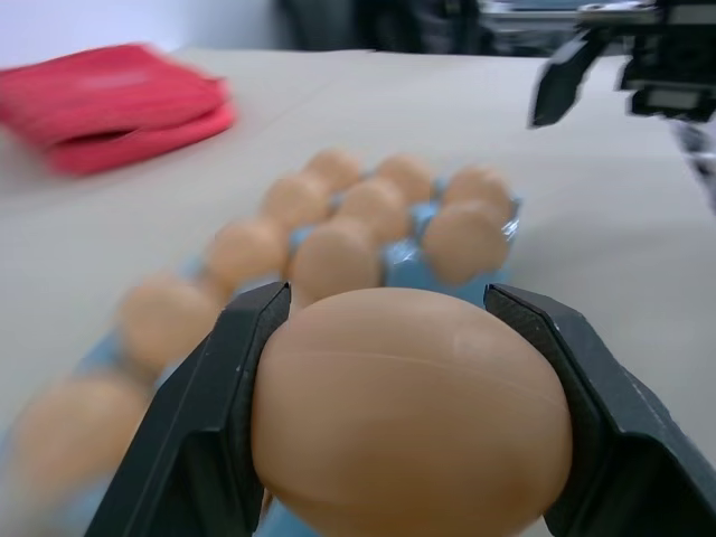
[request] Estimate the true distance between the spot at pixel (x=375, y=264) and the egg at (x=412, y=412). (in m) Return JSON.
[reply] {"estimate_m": 0.13}
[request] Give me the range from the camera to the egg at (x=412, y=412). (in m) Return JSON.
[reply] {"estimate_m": 0.06}
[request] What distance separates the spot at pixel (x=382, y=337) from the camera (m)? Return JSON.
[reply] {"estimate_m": 0.07}
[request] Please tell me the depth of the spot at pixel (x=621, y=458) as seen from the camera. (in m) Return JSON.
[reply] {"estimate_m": 0.06}
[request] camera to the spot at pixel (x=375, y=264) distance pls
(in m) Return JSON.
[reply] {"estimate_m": 0.19}
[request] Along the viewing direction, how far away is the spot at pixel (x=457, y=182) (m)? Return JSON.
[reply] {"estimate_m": 0.25}
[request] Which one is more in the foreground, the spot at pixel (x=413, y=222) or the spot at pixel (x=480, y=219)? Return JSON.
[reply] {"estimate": "spot at pixel (x=480, y=219)"}
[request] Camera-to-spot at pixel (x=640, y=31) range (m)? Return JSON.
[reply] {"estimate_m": 0.20}
